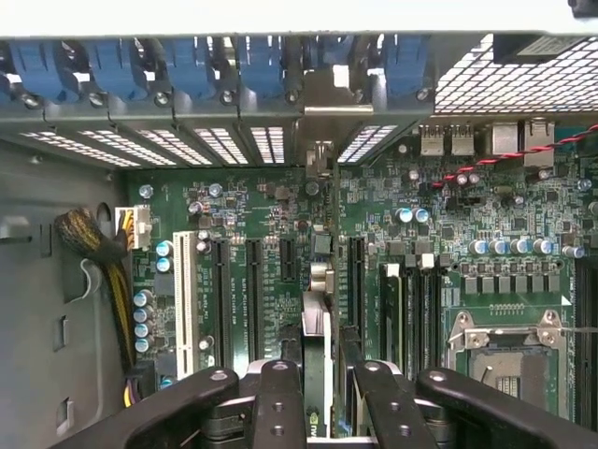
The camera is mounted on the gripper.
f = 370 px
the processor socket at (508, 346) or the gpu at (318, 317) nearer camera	the gpu
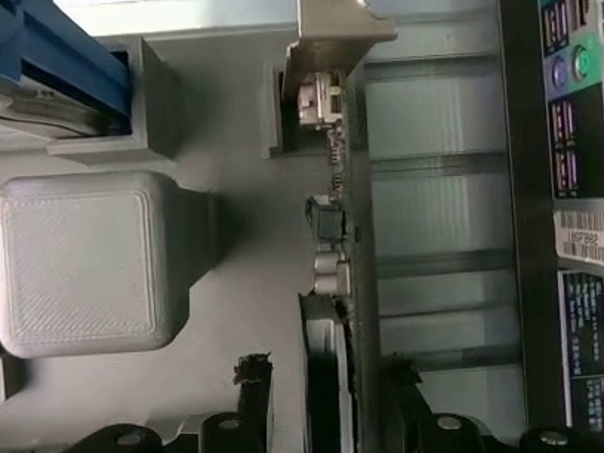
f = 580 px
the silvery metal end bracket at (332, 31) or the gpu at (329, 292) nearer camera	the silvery metal end bracket
